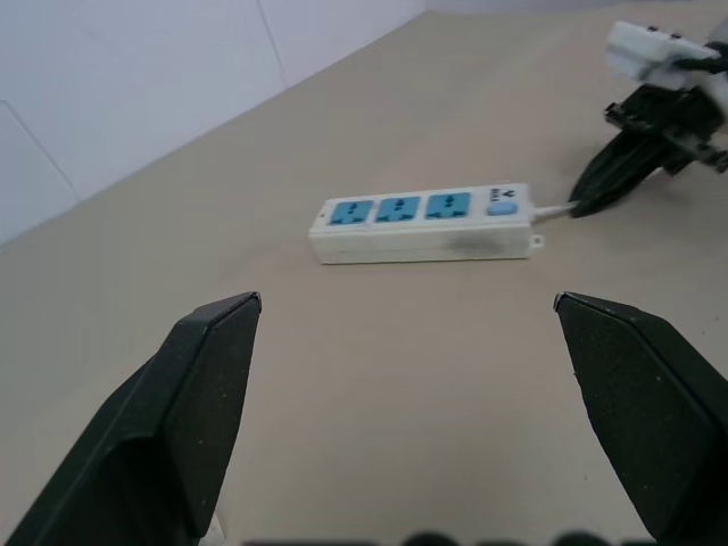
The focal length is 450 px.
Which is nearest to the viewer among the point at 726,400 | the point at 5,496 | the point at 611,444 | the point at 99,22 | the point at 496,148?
the point at 726,400

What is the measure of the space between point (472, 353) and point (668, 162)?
196 millimetres

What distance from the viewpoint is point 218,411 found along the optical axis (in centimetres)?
7.6

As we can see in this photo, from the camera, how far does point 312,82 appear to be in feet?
2.52

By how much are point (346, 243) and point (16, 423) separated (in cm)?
27.9

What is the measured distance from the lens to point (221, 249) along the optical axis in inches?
17.07

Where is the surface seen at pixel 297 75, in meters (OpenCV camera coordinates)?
(-0.117, -0.350, 0.783)

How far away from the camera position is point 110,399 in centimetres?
6.3

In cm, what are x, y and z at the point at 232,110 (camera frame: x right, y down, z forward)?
(-21.5, -26.8, 72.9)

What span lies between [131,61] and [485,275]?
575 millimetres

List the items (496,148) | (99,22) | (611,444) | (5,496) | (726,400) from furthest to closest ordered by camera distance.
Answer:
1. (99,22)
2. (496,148)
3. (5,496)
4. (611,444)
5. (726,400)

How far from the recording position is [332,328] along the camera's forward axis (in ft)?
1.05

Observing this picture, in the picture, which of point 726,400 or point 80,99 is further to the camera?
point 80,99

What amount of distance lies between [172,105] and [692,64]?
0.64 meters

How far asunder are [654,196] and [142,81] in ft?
2.10

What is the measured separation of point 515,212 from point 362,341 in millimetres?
138

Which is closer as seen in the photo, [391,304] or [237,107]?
[391,304]

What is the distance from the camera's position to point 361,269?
363mm

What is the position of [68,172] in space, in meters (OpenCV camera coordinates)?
(-0.401, -0.139, 0.600)

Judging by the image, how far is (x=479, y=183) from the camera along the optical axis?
40.5 centimetres

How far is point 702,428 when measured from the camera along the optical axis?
0.06 m

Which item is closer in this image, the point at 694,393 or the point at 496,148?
the point at 694,393

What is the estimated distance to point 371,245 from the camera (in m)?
0.35
